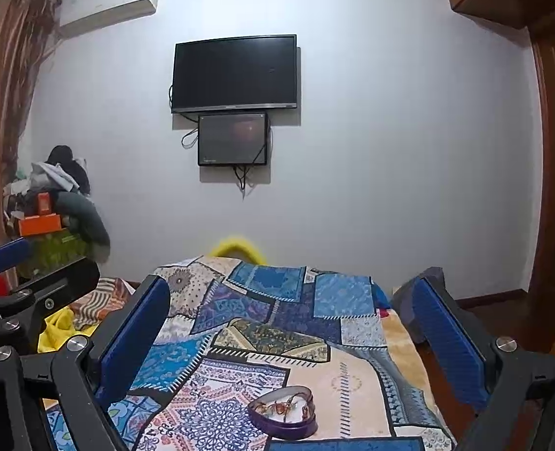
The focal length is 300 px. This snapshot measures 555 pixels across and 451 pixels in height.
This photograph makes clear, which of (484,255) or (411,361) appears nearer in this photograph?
(411,361)

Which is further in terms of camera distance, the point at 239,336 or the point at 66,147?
the point at 66,147

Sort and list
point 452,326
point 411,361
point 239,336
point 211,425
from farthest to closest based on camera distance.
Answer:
point 411,361 → point 239,336 → point 211,425 → point 452,326

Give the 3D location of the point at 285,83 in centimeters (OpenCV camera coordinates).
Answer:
(4.2, -76.3, 150.7)

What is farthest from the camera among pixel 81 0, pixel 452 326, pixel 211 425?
pixel 81 0

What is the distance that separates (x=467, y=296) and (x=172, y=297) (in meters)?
1.869

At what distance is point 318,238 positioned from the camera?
1.730 metres

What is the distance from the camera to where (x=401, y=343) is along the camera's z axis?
2.422 feet

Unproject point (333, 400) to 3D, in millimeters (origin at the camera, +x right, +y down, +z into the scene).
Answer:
(86, 284, 423)

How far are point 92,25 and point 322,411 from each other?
2524mm

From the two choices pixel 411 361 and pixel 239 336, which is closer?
pixel 239 336

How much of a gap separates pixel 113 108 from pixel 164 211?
0.779 m

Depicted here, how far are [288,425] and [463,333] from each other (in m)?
0.345

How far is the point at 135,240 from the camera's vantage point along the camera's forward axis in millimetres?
1811

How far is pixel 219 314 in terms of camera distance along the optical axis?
0.742m

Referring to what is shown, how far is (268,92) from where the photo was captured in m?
1.523

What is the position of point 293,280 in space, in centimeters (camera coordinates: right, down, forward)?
(5.5, 20.0, 108.2)

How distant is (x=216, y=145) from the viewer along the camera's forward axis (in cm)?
158.8

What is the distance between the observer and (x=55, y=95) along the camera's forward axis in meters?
1.670

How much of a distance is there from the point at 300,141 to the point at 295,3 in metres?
0.885

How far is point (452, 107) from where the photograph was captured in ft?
4.998

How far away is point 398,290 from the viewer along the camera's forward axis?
1.682 m

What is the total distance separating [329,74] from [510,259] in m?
1.779
